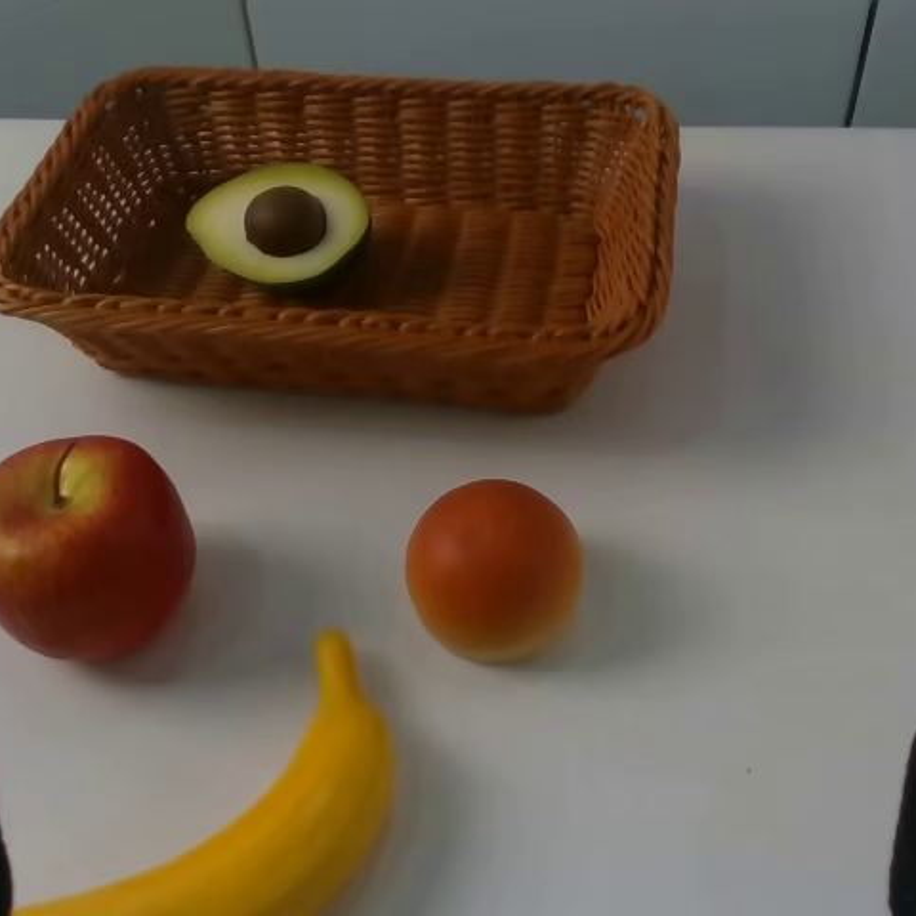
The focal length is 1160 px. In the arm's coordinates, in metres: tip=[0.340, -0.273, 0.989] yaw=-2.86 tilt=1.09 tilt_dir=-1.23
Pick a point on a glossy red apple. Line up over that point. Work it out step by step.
Glossy red apple: pixel (81, 548)
Going straight down, the gripper lands: below the picture
Offset right in the picture ≈ -0.129 m
Offset up in the picture ≈ 0.176 m
Picture right, in the arm's axes = (cos(yaw), sin(yaw)) = (cos(-2.86), sin(-2.86)) = (-0.961, -0.278)
Picture up, in the arm's axes = (-sin(yaw), cos(yaw)) = (0.278, -0.961)
Move = offset right × picture right + offset up × picture up = -0.129 × (-0.961, -0.278) + 0.176 × (0.278, -0.961) = (0.173, -0.133) m
Target = tip + move = (0.340, -0.273) + (0.173, -0.133) = (0.513, -0.406) m
Distance to move = √(0.173² + (-0.133)²) = 0.218 m
Already lined up (within 0.02 m)? 0.218 ≥ 0.02, so no
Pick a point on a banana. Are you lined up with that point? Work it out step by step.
Banana: pixel (268, 819)
Going straight down, the gripper lands: below the picture
Offset right in the picture ≈ -0.064 m
Offset up in the picture ≈ 0.090 m
Picture right, in the arm's axes = (cos(yaw), sin(yaw)) = (cos(-2.86), sin(-2.86)) = (-0.961, -0.278)
Picture up, in the arm's axes = (-sin(yaw), cos(yaw)) = (0.278, -0.961)
Move = offset right × picture right + offset up × picture up = -0.064 × (-0.961, -0.278) + 0.090 × (0.278, -0.961) = (0.087, -0.069) m
Target = tip + move = (0.340, -0.273) + (0.087, -0.069) = (0.427, -0.342) m
Distance to move = √(0.087² + (-0.069)²) = 0.111 m
Lined up (within 0.02 m)? 0.111 ≥ 0.02, so no
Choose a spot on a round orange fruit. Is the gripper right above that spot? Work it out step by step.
Round orange fruit: pixel (497, 567)
Going straight down, the gripper lands: below the picture
Offset right in the picture ≈ 0.011 m
Offset up in the picture ≈ 0.174 m
Picture right, in the arm's axes = (cos(yaw), sin(yaw)) = (cos(-2.86), sin(-2.86)) = (-0.961, -0.278)
Picture up, in the arm's axes = (-sin(yaw), cos(yaw)) = (0.278, -0.961)
Move = offset right × picture right + offset up × picture up = 0.011 × (-0.961, -0.278) + 0.174 × (0.278, -0.961) = (0.038, -0.170) m
Target = tip + move = (0.340, -0.273) + (0.038, -0.170) = (0.378, -0.443) m
Distance to move = √(0.038² + (-0.170)²) = 0.174 m
Lined up (within 0.02 m)? 0.174 ≥ 0.02, so no
